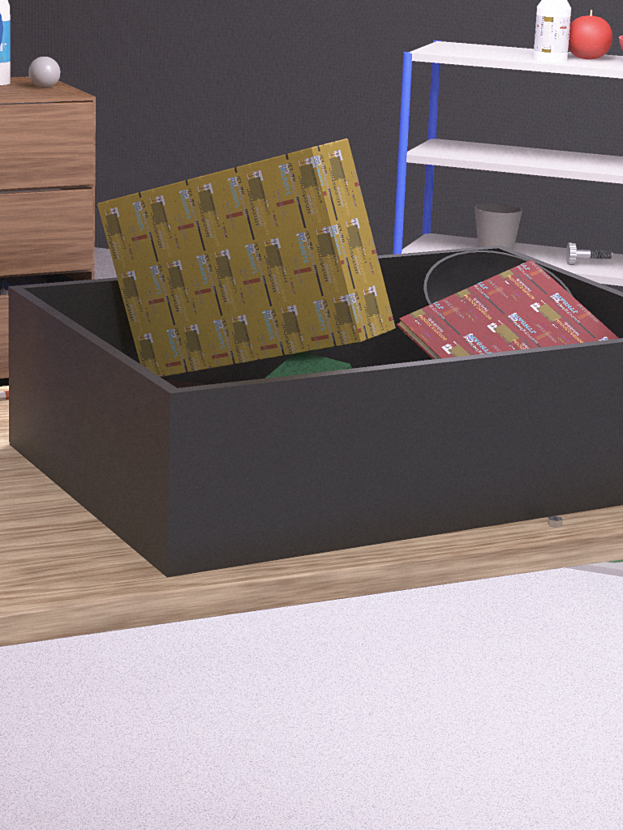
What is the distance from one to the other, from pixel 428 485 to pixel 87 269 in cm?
189.3

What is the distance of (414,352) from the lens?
2.331m

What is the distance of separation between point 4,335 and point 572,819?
1359 millimetres

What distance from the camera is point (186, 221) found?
2.023 metres

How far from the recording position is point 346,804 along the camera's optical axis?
2801 millimetres

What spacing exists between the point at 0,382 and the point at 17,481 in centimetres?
178.9

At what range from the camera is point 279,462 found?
5.979ft

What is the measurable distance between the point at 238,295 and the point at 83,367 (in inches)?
7.09

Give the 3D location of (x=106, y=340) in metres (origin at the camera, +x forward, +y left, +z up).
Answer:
(2.141, 0.215, 0.079)

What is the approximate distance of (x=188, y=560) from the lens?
1806 mm

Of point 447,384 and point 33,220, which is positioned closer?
point 447,384

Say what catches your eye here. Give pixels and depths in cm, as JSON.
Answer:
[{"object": "box", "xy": [248, 263], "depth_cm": 198.7}]

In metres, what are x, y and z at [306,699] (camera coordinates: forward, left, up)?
(3.113, 0.008, -0.435)

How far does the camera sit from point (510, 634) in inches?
133.20

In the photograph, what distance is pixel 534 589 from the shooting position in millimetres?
3575

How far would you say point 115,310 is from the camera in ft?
7.009

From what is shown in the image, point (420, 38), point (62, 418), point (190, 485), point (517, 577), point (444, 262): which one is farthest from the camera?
point (420, 38)

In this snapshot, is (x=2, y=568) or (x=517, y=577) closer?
(x=2, y=568)
